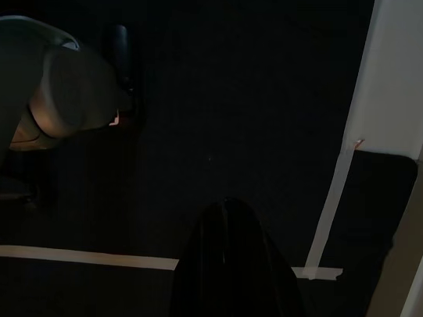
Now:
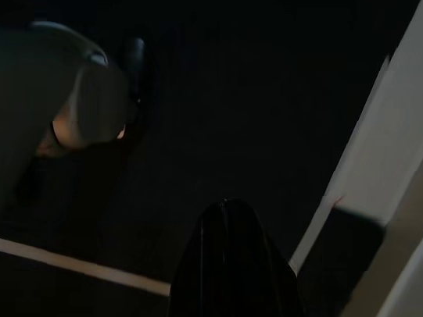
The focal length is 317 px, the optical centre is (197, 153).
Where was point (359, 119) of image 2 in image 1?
[363, 55]
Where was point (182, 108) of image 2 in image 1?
[178, 86]
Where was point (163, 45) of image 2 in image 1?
[145, 27]
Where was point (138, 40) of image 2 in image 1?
[121, 27]
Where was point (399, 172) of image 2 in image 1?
[419, 102]
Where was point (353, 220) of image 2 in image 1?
[379, 162]
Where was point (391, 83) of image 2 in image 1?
[391, 9]
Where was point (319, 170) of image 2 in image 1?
[332, 118]
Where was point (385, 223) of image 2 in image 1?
[415, 157]
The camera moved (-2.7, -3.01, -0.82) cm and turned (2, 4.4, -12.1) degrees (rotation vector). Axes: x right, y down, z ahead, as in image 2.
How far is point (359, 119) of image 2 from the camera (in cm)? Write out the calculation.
In image 1: (363, 55)
Lens distortion: small
With the camera's turn undone = (363, 55) rotated by (-2, -4.4, 12.1) degrees = (347, 103)
Parallax in y = 103 − 119 = -16 px
Pixels from centre = 103 − 153 = -50 px
Depth = (focal length × move down − pixels from centre × move ahead) / parallax = (317 × (-3.01) − (-50) × (-0.82)) / (-16) = (-954.17 − 41) / (-16) = -995.17 / (-16) = 62.2 cm
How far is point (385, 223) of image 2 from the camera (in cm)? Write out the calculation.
In image 1: (415, 157)
Lens distortion: small
With the camera's turn undone = (415, 157) rotated by (-2, -4.4, 12.1) degrees = (375, 209)
Parallax in y = 209 − 223 = -14 px
Pixels from centre = 209 − 153 = 56 px
Depth = (focal length × move down − pixels from centre × move ahead) / parallax = (317 × (-3.01) − 56 × (-0.82)) / (-14) = (-954.17 − (-45.92)) / (-14) = -908.25 / (-14) = 64.9 cm
